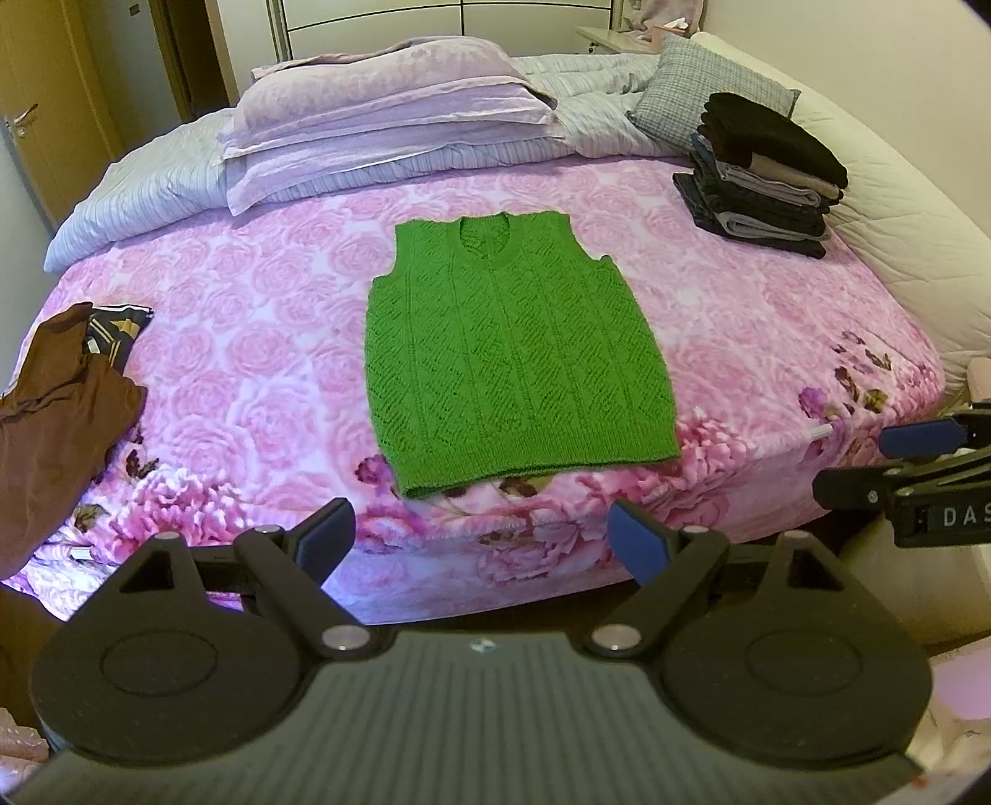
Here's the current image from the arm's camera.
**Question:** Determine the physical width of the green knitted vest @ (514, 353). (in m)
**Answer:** 0.415 m

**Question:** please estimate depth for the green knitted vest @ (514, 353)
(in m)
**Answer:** 0.627 m

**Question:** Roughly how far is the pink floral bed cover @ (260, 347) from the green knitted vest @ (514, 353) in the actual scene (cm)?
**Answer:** 39.9 cm

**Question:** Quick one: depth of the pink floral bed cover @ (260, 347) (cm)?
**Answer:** 67.3 cm

